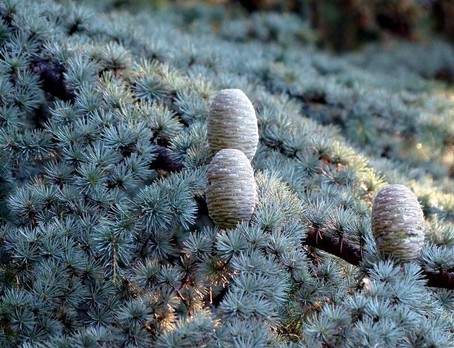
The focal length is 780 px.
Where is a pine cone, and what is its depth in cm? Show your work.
Position in the image: (230, 188)
Opposite edges: (230, 149), (230, 227)
Span in the image = 227 − 149 = 78 px
Real span ≈ 7.3 cm
Depth = focal length × real span ÷ span in the image = 780 × 7.3 ÷ 78 = 73.0 cm
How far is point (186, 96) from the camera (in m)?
0.90
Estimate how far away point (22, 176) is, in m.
0.89
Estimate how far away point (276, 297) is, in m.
0.67
